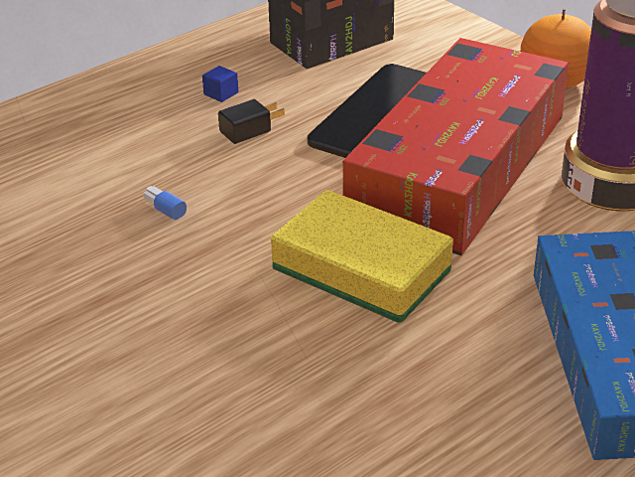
Please give distance of the sponge at [362, 254] from the charger at [247, 120]. In inches, please.
=> The distance is about 8.7 inches.
If I drew a straight line from the cube at [220, 83] to the plug at [165, 202], how long would it be (inches)?
=> That's roughly 6.9 inches.
Compare the depth of the sponge at [362, 254] and the cube at [220, 83]. Which is farther?
=> It would be the cube.
How much farther away does the spot at pixel [502, 140] sit than the spot at pixel [618, 385] (inches)?
=> The spot at pixel [502, 140] is farther by 7.4 inches.
What distance separates the spot at pixel [474, 410] from the camera (inches)?
=> It's 29.4 inches away.
Measure the spot at pixel [431, 392] to the spot at pixel [502, 140], straight line. In inches, please.
=> I'd say 9.1 inches.
